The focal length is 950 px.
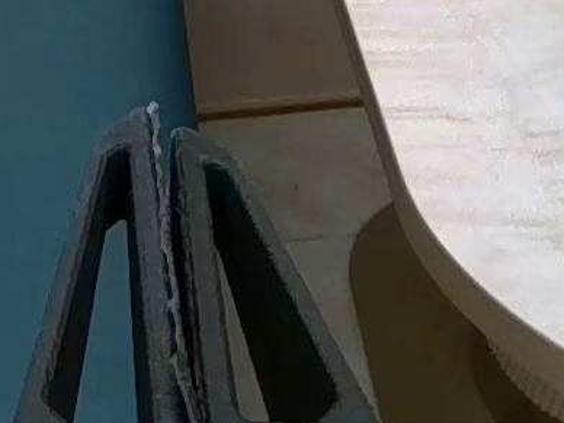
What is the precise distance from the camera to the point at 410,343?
1.259 metres

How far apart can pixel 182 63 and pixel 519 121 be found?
0.719 meters

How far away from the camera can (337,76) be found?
5.834ft

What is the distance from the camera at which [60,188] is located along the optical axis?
90.5 centimetres

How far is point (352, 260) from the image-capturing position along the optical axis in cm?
136.1

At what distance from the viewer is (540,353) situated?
1.204 ft

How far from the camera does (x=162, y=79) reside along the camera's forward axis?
1.052 m

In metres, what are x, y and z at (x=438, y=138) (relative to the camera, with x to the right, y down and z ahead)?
(0.067, -0.033, 0.447)

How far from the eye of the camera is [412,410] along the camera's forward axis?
1.183 m

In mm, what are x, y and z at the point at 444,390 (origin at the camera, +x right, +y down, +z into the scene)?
(185, 212, 1207)

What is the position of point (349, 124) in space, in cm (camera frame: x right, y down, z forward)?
(11.0, -15.6, 172.1)

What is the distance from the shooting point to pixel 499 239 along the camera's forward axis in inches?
15.77

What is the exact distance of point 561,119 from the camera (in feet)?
1.498
